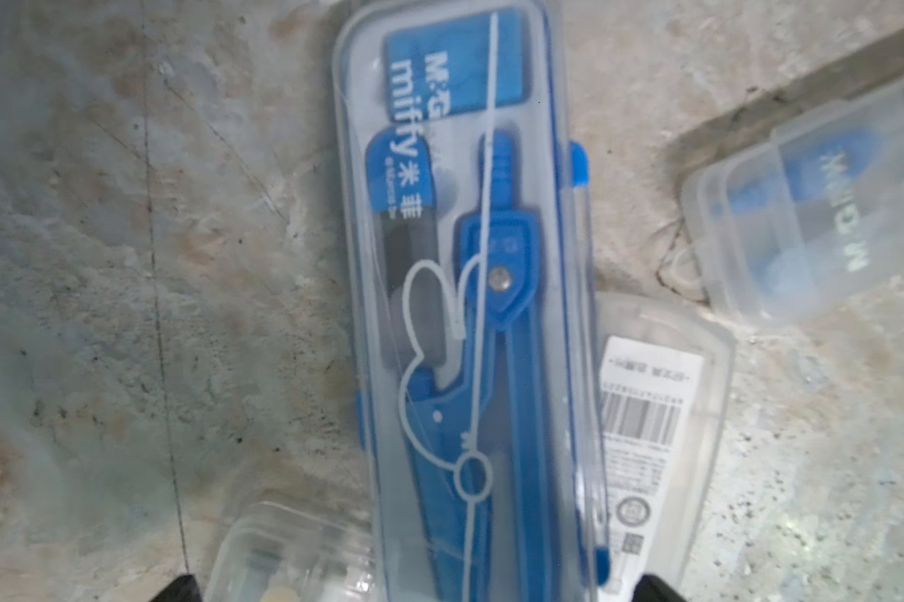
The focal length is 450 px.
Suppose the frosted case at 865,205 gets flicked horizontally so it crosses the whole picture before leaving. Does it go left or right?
left
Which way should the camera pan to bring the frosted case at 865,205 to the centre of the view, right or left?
right
